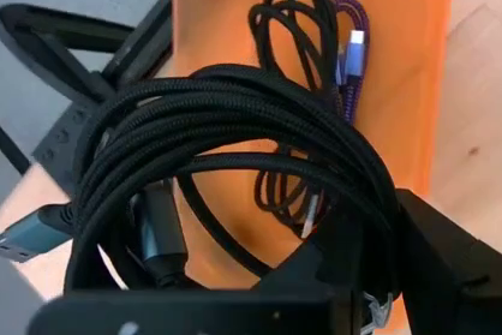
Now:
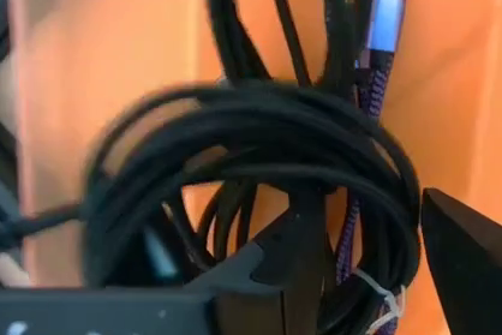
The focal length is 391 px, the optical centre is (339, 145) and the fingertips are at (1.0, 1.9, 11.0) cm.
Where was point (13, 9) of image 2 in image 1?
[173, 43]
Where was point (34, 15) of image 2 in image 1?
[178, 44]
